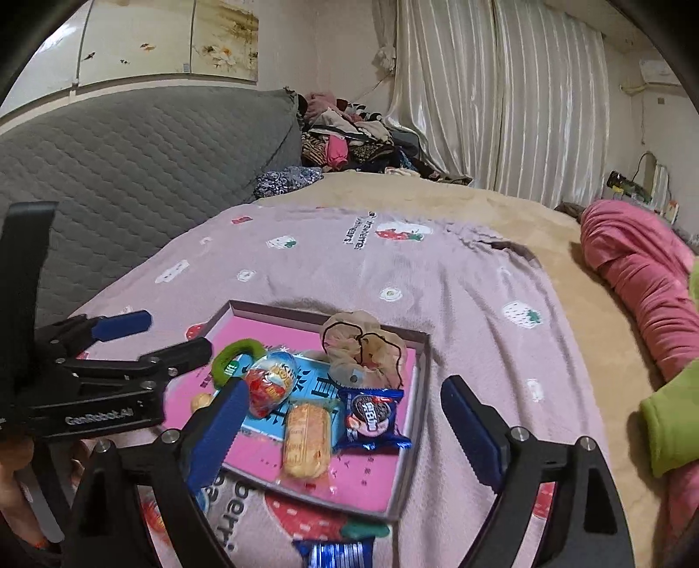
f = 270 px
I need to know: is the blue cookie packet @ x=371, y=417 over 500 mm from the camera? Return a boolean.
false
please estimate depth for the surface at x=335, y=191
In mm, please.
1070
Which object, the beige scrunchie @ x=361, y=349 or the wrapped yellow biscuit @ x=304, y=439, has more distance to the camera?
beige scrunchie
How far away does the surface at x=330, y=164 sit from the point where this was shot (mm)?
1473
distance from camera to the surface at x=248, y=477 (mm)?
190
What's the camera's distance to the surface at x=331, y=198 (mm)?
980
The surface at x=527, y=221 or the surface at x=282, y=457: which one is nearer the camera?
surface at x=282, y=457
